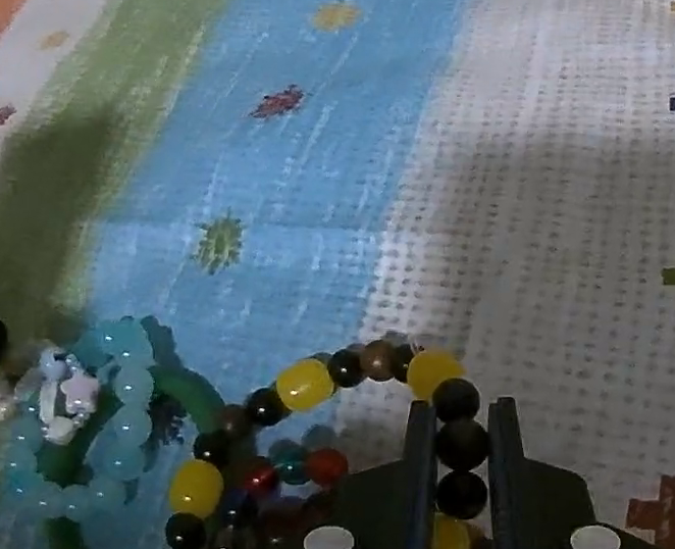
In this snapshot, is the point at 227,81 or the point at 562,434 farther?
the point at 227,81

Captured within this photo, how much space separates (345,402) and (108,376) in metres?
0.082

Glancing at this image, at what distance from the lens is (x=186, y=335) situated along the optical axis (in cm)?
18.8

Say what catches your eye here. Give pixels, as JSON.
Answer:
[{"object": "yellow-and-brown bracelet", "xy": [310, 382]}]

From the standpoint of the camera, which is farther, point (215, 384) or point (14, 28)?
point (14, 28)

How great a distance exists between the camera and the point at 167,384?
18.0 centimetres

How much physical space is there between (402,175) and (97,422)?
123 millimetres

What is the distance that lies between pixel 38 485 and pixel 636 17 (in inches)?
10.05

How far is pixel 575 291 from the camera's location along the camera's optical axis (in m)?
0.147

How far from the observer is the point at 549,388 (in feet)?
0.453

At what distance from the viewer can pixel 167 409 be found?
0.593 ft

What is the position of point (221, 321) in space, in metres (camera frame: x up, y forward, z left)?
(-0.014, 0.185, 0.035)

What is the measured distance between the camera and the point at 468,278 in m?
0.160

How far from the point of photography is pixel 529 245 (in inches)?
6.21

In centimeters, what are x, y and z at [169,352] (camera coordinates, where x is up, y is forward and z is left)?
(-2.3, 18.8, 5.2)

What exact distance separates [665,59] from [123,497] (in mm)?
215

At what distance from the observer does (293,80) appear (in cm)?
23.0

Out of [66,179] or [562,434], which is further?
[66,179]
